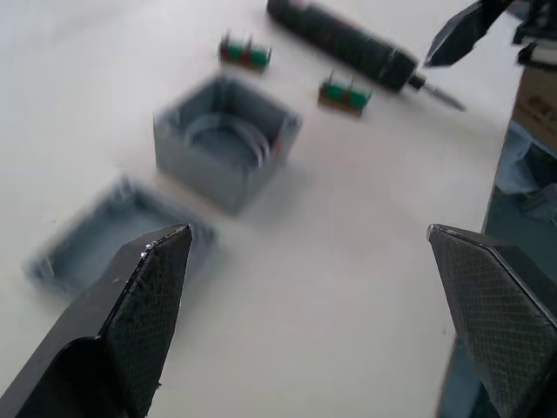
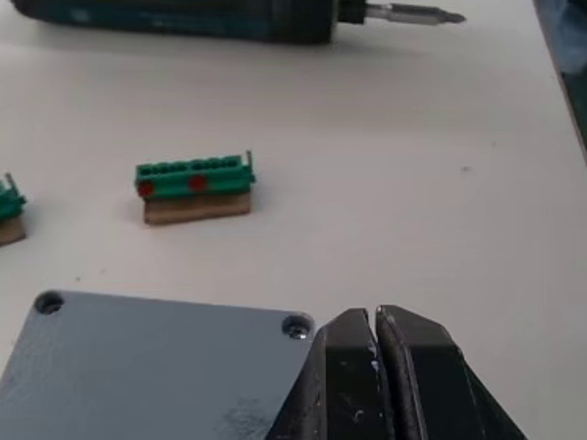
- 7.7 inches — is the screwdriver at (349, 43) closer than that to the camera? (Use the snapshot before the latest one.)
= no
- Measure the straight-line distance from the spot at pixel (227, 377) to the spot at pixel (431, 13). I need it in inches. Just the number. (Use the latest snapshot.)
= 10.0
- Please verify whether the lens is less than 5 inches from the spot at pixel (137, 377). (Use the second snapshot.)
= no
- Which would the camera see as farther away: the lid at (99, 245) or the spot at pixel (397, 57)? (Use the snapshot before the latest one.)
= spot at pixel (397, 57)
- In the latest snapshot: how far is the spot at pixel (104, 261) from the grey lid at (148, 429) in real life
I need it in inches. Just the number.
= 4.5
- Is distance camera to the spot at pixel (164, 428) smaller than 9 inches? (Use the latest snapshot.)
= yes
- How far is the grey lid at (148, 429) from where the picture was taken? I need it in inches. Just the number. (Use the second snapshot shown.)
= 5.7
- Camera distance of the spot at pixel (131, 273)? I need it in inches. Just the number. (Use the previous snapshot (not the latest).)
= 2.6
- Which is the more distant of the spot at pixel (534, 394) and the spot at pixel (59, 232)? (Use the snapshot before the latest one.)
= spot at pixel (59, 232)
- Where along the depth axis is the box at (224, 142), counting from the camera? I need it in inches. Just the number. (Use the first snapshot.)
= 10.3
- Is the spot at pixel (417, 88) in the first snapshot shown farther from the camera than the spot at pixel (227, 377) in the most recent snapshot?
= yes
